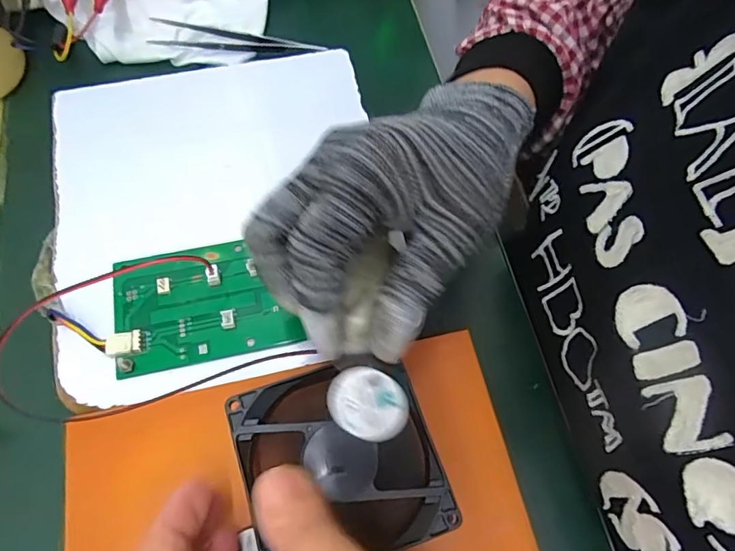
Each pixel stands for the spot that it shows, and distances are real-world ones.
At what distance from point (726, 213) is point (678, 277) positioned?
2.7 cm

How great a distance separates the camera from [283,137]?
377 mm

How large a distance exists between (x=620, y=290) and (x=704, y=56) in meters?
0.097

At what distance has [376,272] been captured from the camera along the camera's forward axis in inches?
8.39

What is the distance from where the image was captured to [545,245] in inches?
9.64

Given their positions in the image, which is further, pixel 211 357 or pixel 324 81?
pixel 324 81

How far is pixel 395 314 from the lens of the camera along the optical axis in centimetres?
20.0

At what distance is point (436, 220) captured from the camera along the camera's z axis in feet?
0.643

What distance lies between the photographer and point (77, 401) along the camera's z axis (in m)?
0.247

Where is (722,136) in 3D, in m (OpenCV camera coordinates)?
(0.124, -0.048, 0.174)

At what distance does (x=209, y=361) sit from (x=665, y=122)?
0.234 metres

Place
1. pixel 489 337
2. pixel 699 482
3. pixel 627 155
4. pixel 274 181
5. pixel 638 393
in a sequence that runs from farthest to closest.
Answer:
pixel 274 181
pixel 489 337
pixel 627 155
pixel 638 393
pixel 699 482

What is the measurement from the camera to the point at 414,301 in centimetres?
20.1

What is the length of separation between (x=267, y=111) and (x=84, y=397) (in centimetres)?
22.3

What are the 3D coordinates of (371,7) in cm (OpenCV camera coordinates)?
(0.3, -21.5, 39.9)

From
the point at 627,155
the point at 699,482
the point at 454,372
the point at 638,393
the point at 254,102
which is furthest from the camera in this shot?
the point at 254,102

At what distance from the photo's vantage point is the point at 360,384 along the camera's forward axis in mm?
197

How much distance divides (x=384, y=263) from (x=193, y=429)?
0.399 feet

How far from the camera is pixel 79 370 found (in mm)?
251

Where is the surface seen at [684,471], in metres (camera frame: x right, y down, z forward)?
(0.110, 0.068, 0.173)

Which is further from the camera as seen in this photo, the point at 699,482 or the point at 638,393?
the point at 638,393

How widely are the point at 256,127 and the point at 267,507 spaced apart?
0.908 ft

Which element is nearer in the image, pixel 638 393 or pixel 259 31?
pixel 638 393
